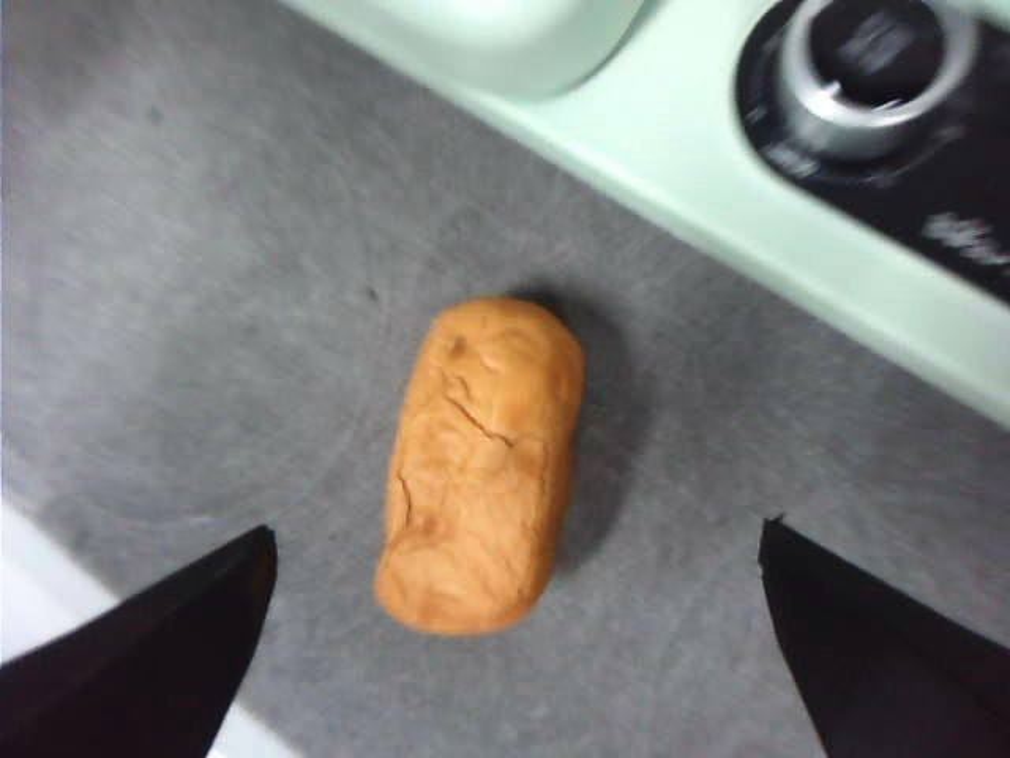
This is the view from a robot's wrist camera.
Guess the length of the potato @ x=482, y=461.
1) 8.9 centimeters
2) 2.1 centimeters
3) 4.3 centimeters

1)

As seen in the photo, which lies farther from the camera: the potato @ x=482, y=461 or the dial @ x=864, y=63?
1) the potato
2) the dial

1)

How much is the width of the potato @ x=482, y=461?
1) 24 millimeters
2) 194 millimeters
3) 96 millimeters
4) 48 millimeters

4)

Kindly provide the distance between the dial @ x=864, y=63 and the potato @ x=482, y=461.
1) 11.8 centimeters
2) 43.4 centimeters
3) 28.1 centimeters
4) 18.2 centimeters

1)

